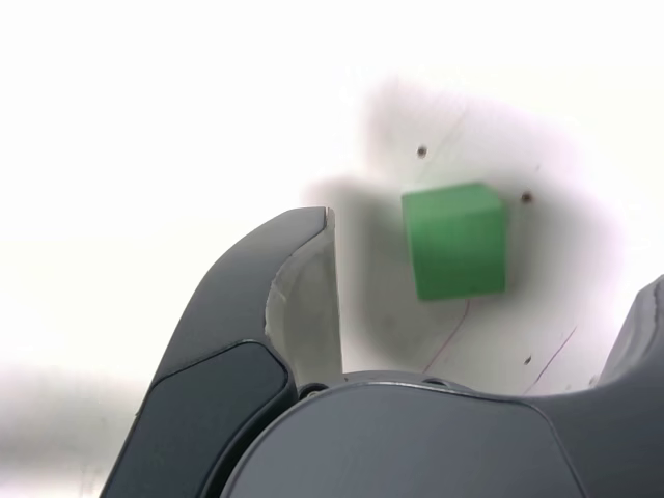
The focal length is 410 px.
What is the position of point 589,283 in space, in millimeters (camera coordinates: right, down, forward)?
(139, 18, 215)

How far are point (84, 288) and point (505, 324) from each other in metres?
0.254

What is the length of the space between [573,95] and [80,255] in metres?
0.275

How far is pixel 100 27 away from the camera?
0.188 m

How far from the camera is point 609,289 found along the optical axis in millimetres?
215

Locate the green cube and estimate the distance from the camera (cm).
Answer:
[455,240], 17.7 cm

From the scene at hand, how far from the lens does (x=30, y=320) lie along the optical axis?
263 mm

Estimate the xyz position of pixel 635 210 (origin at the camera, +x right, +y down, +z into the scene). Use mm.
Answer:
(151, -20, 198)

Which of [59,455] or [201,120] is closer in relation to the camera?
[201,120]

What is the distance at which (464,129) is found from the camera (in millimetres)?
191

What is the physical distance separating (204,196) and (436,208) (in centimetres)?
12.1

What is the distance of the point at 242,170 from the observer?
0.686 ft

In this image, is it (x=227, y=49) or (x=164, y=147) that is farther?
(x=164, y=147)

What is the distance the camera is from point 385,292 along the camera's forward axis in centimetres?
22.9

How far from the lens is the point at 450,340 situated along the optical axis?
0.237 m

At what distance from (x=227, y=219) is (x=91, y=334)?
0.429 ft

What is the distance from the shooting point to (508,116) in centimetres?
18.7

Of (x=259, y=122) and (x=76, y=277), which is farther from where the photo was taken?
(x=76, y=277)
